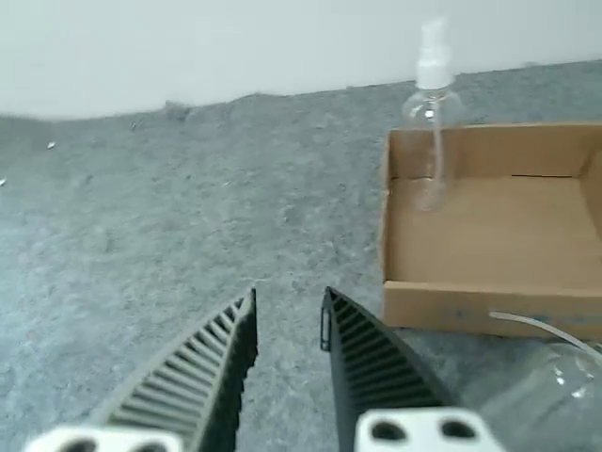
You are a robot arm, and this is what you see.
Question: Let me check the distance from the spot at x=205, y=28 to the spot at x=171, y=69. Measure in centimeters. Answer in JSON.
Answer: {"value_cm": 6.4}

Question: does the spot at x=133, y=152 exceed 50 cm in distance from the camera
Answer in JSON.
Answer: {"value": false}

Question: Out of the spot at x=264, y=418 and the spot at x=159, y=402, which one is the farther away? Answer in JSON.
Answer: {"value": "spot at x=264, y=418"}

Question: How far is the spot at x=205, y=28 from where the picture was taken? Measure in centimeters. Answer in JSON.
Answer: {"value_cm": 47.6}

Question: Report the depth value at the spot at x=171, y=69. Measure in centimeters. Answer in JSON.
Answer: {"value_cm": 50.3}

